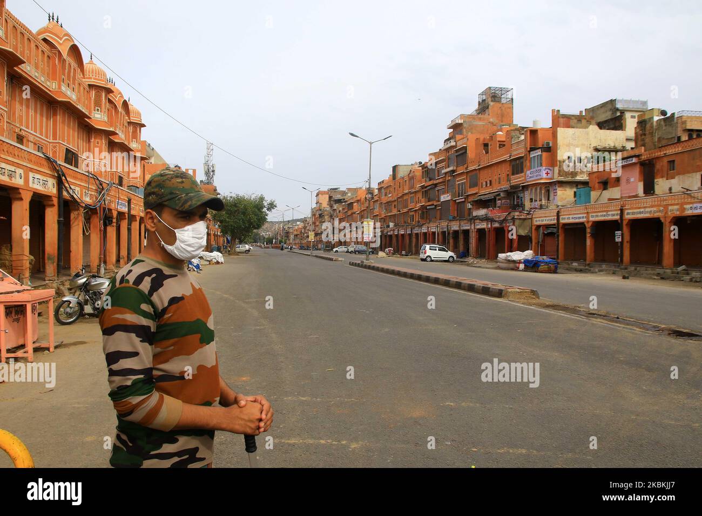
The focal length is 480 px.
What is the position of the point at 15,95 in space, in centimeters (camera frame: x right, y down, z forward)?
(-1159, -562, 1673)

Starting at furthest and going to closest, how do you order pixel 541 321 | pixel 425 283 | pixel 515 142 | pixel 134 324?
1. pixel 515 142
2. pixel 425 283
3. pixel 541 321
4. pixel 134 324

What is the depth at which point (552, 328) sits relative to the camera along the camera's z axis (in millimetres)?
9391

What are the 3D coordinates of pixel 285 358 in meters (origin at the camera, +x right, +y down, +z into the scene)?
(-0.96, 1.47, 7.05)

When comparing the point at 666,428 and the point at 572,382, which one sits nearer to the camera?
the point at 666,428

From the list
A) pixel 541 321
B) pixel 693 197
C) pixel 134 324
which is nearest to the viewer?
pixel 134 324

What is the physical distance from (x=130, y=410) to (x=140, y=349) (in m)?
0.21

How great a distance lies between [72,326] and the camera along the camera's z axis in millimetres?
10164

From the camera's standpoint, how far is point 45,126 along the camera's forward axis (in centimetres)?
1925

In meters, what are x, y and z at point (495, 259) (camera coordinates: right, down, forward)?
(14.87, 0.19, 49.69)

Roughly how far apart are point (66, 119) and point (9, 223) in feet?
17.9

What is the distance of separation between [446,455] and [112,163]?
28699 mm

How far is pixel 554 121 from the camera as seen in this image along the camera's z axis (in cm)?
4378

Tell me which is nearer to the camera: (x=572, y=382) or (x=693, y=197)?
(x=572, y=382)

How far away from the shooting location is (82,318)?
11.2m

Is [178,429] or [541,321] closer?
[178,429]

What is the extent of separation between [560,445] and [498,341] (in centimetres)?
422

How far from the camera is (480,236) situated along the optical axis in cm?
5469

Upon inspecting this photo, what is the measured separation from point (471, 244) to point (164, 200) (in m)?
54.6

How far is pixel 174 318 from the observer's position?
178 cm

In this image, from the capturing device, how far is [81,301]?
10719mm

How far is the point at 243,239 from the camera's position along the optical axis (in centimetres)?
7462

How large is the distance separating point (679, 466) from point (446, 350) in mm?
4041
